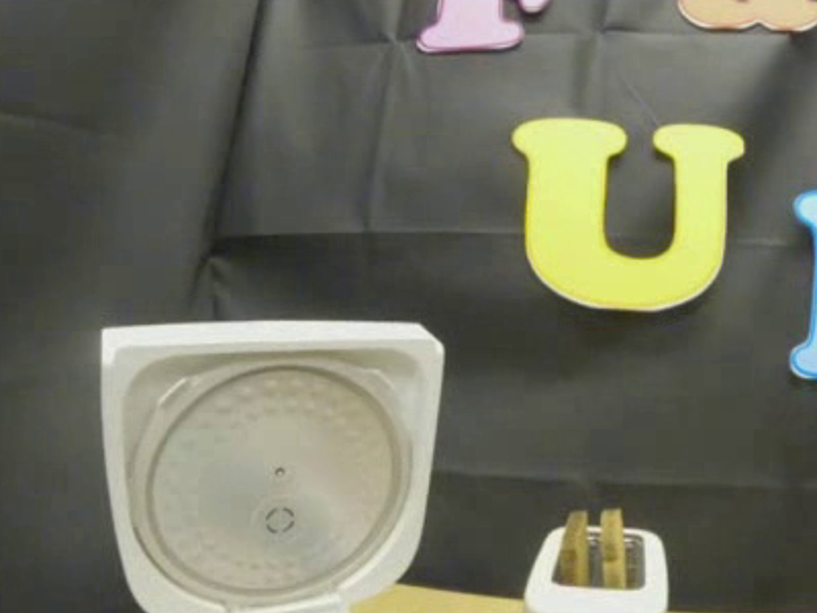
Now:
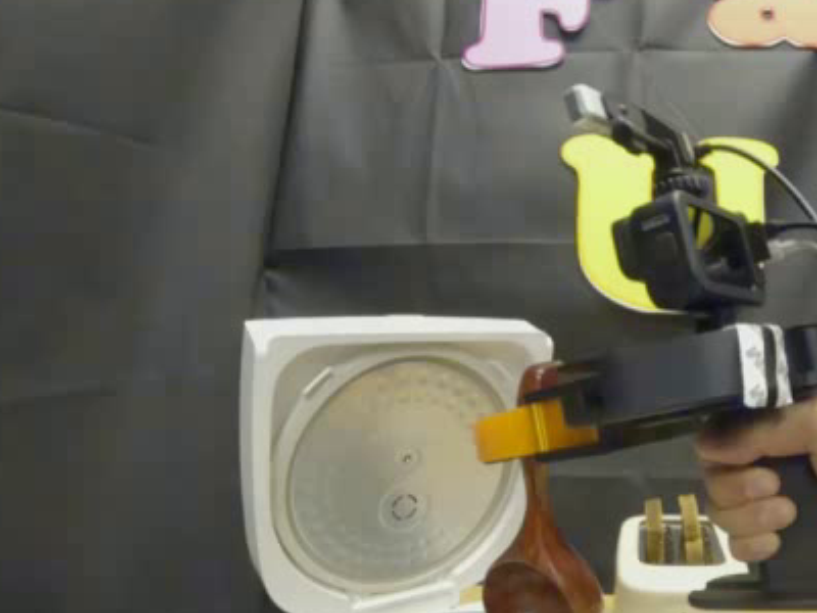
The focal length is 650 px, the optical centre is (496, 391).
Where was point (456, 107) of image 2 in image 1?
[408, 91]
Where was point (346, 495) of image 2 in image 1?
[214, 507]
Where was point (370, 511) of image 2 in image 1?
[242, 524]
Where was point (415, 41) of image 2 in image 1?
[371, 24]
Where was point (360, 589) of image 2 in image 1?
[238, 601]
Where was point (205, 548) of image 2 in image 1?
hidden
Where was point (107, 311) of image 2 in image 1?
[43, 302]
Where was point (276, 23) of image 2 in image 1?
[233, 7]
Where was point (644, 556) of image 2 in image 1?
[558, 576]
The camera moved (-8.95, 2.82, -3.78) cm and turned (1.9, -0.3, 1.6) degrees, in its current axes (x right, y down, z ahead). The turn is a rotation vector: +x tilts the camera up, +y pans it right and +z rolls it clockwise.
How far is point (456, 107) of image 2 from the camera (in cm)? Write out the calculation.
Same point in image 1: (408, 91)
Lens distortion: too large to triangulate
Estimated depth ≈ 104.7 cm
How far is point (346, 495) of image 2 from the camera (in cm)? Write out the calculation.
Same point in image 1: (214, 507)
Lens distortion: too large to triangulate
Estimated depth ≈ 48.1 cm
